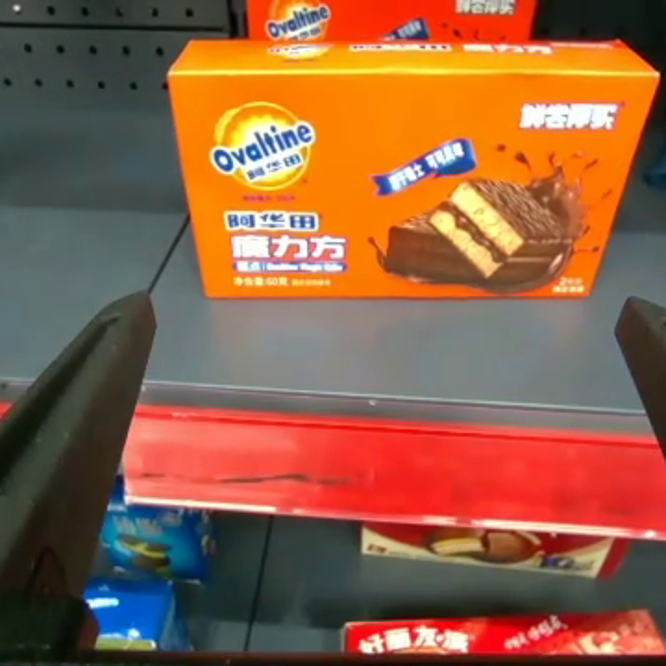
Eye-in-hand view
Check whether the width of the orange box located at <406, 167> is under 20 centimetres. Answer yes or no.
Yes.

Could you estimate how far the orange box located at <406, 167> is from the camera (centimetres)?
Approx. 24.0 centimetres.

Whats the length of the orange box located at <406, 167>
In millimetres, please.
Approx. 177 millimetres.

